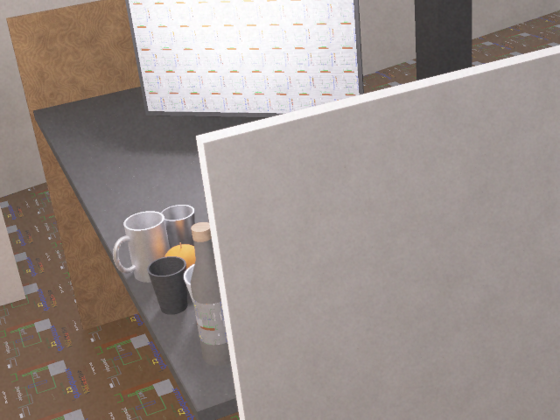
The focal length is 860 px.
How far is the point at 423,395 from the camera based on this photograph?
1.015 metres

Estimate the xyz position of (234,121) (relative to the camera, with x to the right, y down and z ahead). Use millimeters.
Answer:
(-120, -236, 2279)

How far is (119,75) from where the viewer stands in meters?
2.581

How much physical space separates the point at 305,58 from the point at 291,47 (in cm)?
3.8

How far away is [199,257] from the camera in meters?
1.271

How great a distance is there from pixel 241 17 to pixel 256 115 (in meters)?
0.225

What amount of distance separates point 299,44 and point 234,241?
109.4cm

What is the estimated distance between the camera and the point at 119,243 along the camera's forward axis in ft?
5.065

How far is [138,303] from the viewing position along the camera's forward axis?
1.528 m

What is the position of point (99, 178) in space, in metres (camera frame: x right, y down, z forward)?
(-0.428, -0.076, 2.034)

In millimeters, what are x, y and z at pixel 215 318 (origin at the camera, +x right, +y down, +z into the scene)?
(-97, 164, 1300)

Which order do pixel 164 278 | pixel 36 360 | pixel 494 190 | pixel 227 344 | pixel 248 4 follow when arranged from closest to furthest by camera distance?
1. pixel 494 190
2. pixel 227 344
3. pixel 164 278
4. pixel 248 4
5. pixel 36 360

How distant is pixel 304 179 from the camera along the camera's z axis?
831 mm

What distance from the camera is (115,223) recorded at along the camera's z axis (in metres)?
1.813

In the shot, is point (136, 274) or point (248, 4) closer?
point (136, 274)

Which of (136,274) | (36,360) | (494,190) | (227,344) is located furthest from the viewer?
(36,360)

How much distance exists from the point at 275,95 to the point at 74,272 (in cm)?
116.9

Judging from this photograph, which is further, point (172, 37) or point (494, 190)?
point (172, 37)

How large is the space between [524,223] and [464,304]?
0.115 meters

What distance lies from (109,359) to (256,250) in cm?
198.7

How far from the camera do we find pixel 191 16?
1.889 m

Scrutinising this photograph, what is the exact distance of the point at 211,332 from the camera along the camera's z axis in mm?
1313

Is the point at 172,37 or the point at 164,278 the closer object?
the point at 164,278
